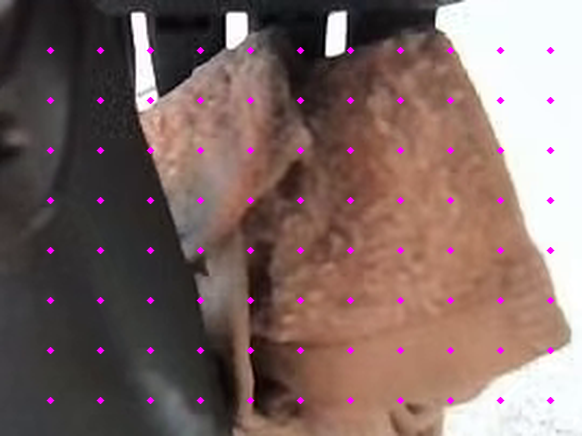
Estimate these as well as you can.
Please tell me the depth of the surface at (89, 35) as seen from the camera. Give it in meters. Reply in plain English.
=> That's 0.059 m.
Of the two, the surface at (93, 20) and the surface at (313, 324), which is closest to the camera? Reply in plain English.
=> It's the surface at (93, 20).
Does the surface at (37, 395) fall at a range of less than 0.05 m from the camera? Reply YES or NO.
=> NO
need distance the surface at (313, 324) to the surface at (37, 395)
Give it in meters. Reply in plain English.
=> I'd say 0.038 m.
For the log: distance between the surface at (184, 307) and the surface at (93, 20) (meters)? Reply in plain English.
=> Estimated: 0.035 m.
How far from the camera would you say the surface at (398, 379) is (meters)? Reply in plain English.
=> Looks like 0.092 m.
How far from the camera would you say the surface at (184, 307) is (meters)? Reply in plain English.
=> 0.078 m or so.
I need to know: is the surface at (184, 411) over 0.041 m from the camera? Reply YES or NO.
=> YES
